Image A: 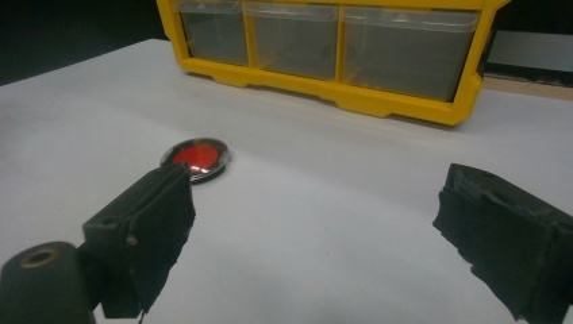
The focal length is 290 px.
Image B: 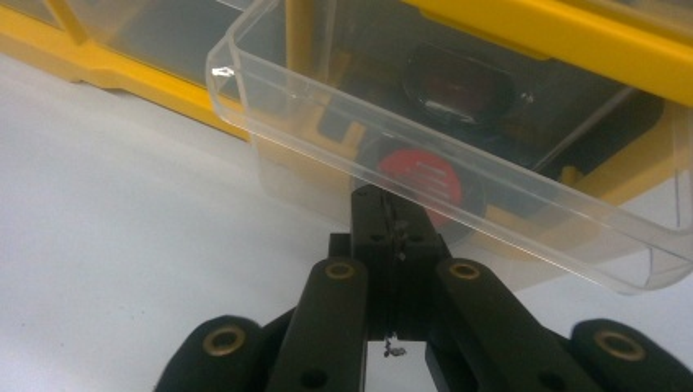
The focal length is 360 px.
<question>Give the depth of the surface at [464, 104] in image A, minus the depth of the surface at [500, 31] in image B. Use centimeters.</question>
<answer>17.6</answer>
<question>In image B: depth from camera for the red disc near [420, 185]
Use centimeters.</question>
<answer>8.0</answer>
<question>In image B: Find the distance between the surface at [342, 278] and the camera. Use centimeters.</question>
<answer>6.9</answer>
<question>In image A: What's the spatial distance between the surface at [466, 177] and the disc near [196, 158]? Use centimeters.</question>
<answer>22.3</answer>
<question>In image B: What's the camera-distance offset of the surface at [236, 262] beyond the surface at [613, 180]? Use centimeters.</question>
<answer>5.1</answer>
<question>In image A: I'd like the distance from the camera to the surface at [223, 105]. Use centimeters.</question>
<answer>36.2</answer>
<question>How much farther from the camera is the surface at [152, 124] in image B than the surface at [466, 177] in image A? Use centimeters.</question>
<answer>11.4</answer>
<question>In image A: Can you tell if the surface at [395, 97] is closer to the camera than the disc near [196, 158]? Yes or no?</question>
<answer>No.</answer>
